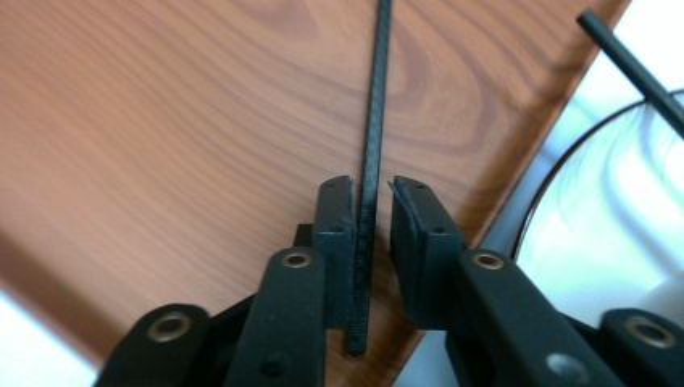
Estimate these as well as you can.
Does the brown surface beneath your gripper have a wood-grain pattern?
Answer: Yes, it has a visible wood-grain pattern.
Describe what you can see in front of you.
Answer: My black gripper jaws are on either side of a thin dark stick over a brown wood-grain surface, with a pale, dark-rimmed round object and another dark stick at the right.
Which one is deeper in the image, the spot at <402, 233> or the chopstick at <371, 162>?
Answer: The chopstick at <371, 162>
